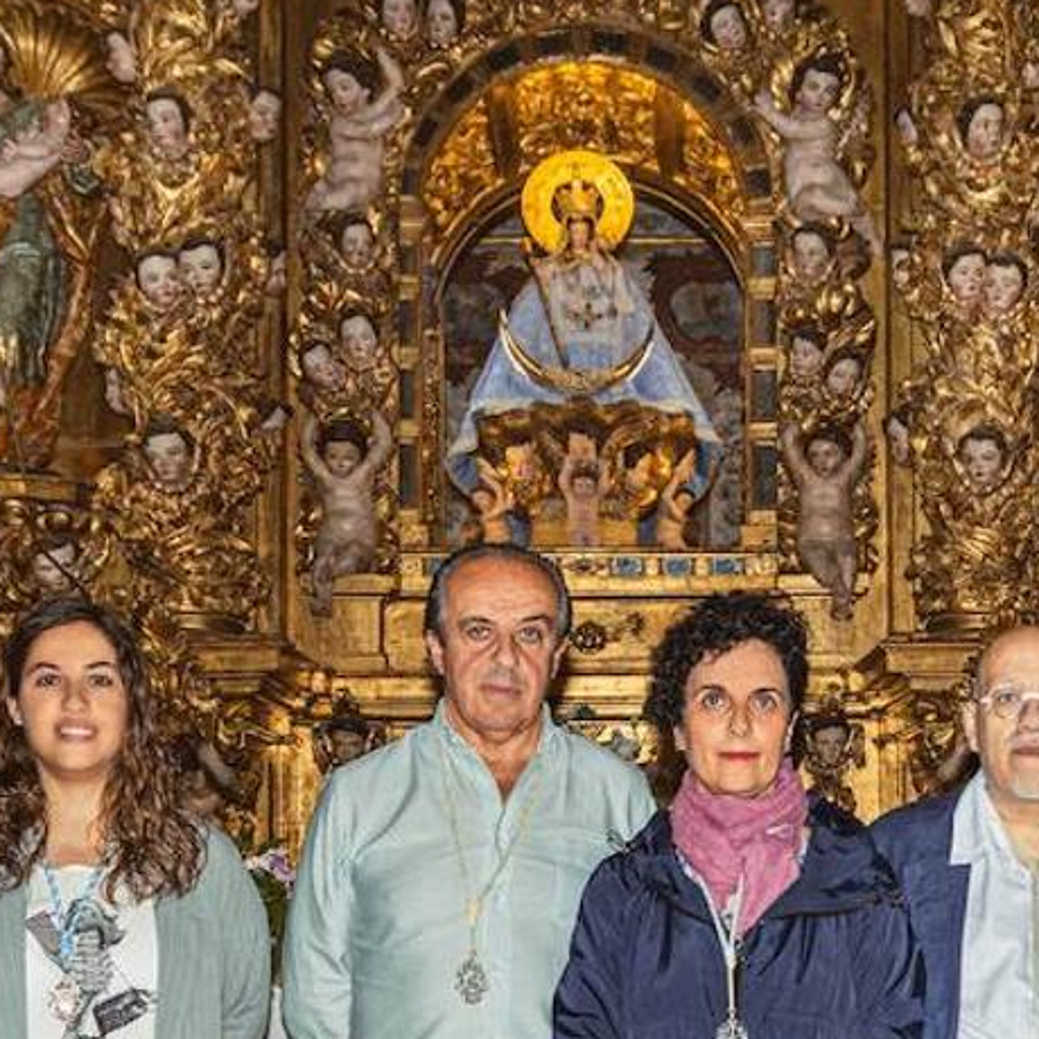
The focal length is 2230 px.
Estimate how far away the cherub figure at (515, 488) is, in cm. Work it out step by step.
Opposite edges: (524, 443), (524, 545)
True size: about 34.5 cm
Size in pixels = 545 - 443 = 102 px
Depth = focal length * true size / size in pixels = 2230 * 34.5 / 102 = 754.3 cm
